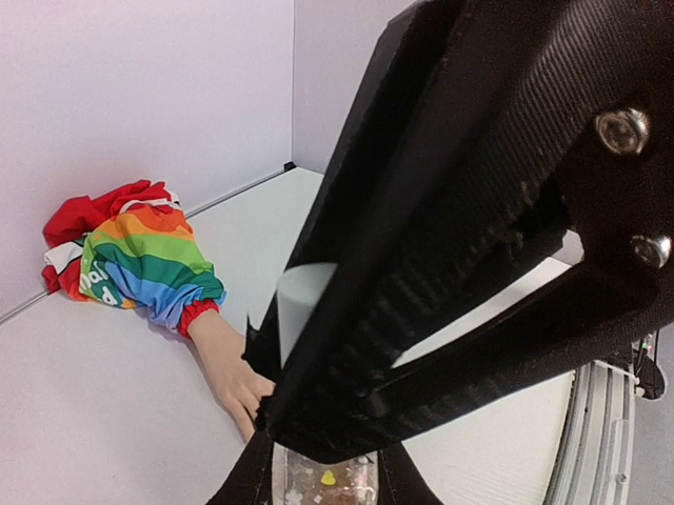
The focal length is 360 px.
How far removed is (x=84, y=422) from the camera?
0.301 meters

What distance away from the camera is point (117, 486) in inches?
9.85

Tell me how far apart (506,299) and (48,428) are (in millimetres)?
631

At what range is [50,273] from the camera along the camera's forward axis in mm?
455

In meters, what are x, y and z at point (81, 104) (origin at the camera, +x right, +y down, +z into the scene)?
(-0.393, -0.226, 0.449)

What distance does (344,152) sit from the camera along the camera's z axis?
2.37 inches

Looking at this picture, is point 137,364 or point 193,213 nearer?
point 137,364

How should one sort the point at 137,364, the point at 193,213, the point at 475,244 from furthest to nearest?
the point at 193,213 > the point at 137,364 > the point at 475,244

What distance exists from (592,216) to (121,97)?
2.139ft

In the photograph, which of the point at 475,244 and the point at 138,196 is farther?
the point at 138,196

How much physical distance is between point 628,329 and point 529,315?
0.059ft

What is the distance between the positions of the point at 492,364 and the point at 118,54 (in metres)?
0.650

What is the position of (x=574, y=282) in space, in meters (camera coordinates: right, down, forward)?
(0.041, 0.006, 0.050)

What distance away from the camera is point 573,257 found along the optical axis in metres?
0.574

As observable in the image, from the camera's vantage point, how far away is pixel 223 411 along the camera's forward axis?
1.119ft

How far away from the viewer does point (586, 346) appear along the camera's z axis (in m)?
0.044

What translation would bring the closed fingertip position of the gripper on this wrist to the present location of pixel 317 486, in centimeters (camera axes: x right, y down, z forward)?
(-0.2, -0.4, -3.3)

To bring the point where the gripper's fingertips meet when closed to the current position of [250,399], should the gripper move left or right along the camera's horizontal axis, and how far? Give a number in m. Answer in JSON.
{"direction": "left", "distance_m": 0.078}

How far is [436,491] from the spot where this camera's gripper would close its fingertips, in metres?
0.270

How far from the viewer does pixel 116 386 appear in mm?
348

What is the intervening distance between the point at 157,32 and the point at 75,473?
658 millimetres

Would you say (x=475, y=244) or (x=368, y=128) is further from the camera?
(x=368, y=128)

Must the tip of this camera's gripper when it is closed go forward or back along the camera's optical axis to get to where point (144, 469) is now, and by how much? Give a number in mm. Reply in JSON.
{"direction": "forward", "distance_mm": 178}

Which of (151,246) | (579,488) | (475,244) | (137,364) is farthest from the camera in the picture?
(151,246)

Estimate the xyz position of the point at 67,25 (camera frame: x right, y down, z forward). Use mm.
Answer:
(-393, -333, 371)

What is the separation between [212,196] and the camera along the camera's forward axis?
0.772 m

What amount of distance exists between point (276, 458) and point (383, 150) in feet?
0.227
